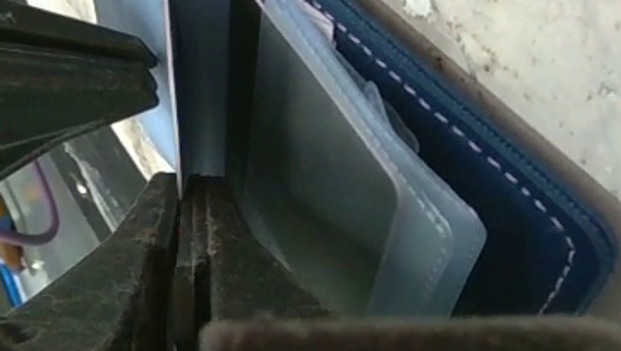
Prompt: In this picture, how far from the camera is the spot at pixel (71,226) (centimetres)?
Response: 45.6cm

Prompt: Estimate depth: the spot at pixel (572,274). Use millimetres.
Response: 94mm

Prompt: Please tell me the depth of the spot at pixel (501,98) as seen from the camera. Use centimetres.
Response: 9.8cm

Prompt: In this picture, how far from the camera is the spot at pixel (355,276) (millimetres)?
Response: 126mm

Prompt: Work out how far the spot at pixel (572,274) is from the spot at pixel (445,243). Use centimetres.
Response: 1.5cm

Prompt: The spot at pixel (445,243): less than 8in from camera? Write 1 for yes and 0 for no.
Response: 1

